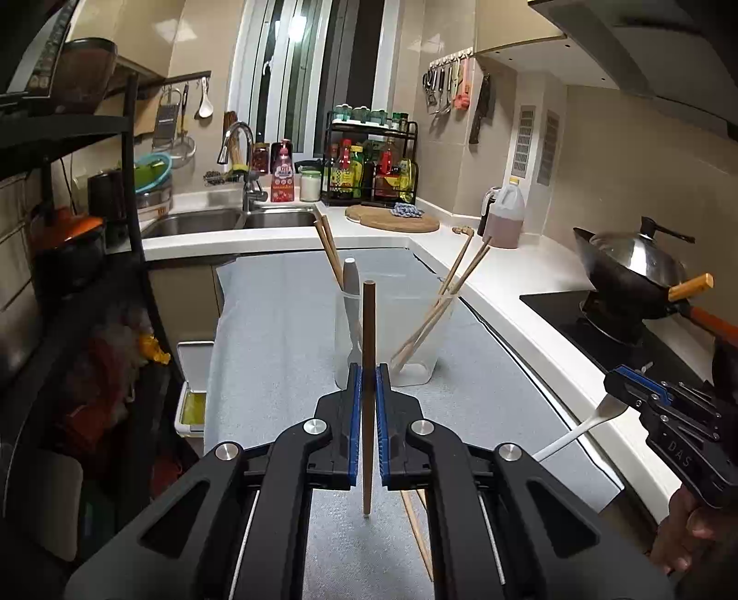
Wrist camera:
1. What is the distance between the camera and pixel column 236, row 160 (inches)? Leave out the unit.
43.0
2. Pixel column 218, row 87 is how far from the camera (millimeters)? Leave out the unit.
854
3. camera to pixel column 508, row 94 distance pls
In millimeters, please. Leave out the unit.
778
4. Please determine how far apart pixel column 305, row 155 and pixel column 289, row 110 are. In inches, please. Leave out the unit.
10.1
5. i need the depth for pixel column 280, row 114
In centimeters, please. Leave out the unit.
110.4
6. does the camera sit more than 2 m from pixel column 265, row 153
No
